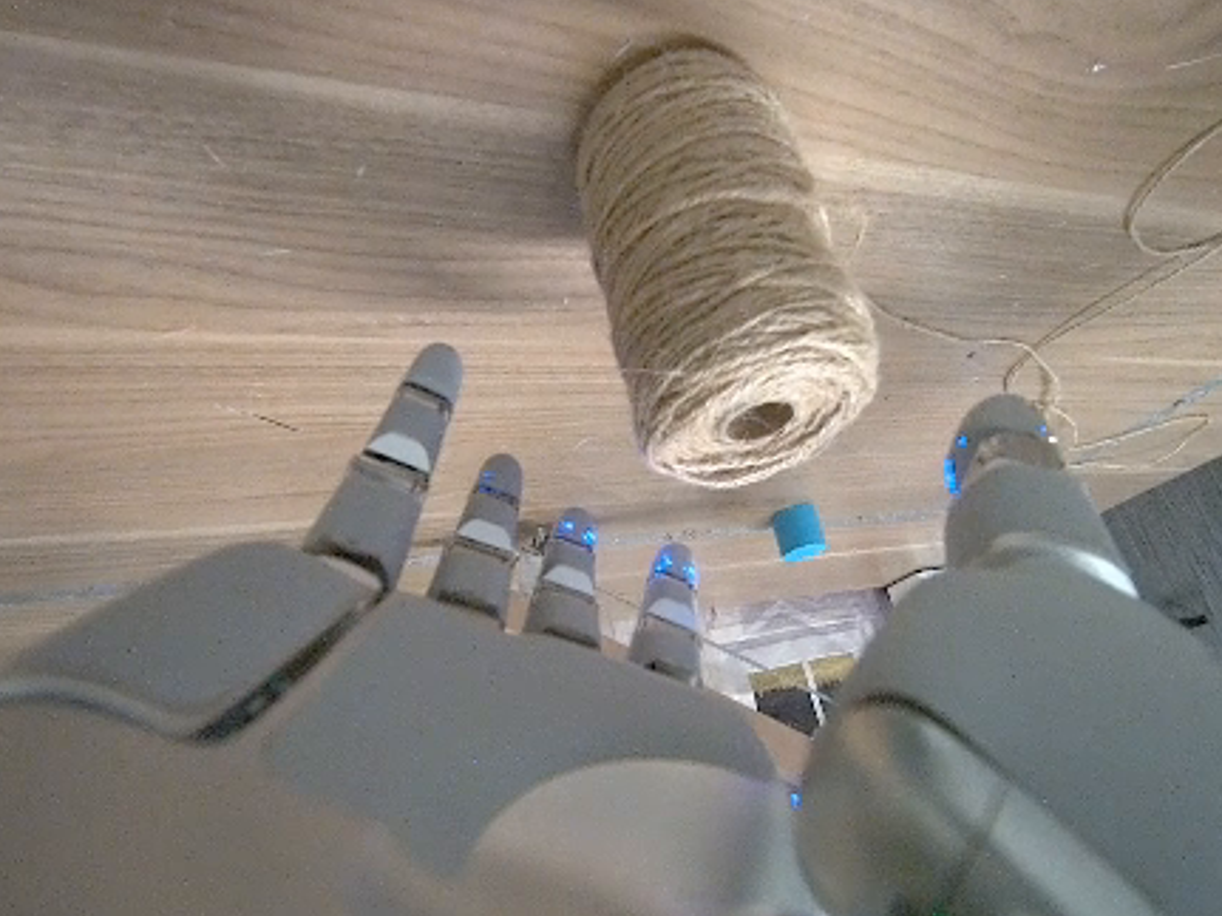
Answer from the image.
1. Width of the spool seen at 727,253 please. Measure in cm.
6.3 cm.
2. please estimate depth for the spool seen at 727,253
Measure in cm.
15.8 cm.
